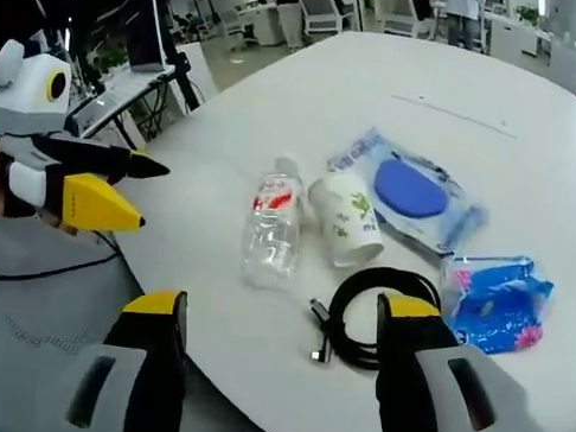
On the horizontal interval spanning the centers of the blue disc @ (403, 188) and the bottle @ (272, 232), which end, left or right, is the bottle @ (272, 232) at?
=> Left.
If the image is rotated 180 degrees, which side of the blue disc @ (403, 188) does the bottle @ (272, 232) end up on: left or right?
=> Right.
